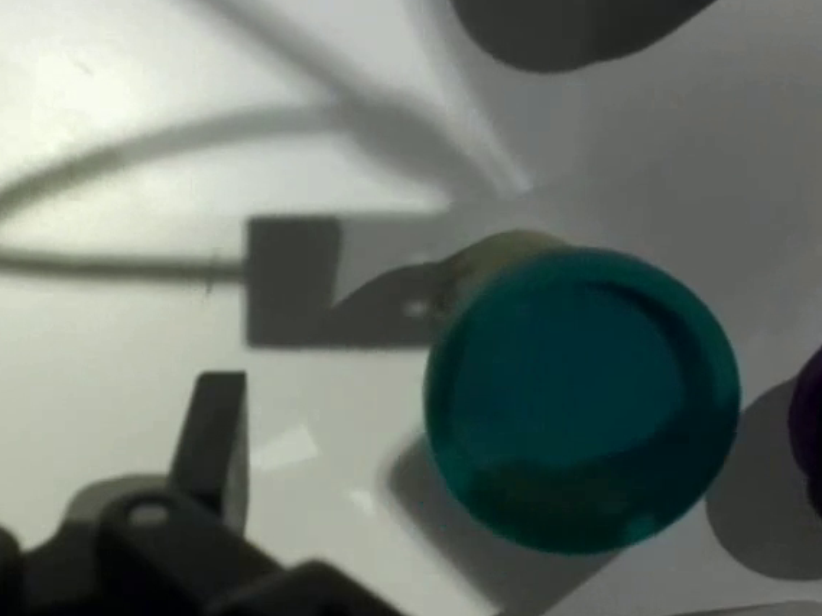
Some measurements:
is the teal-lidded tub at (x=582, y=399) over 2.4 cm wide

Yes

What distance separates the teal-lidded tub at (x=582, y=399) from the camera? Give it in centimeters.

17.6 cm

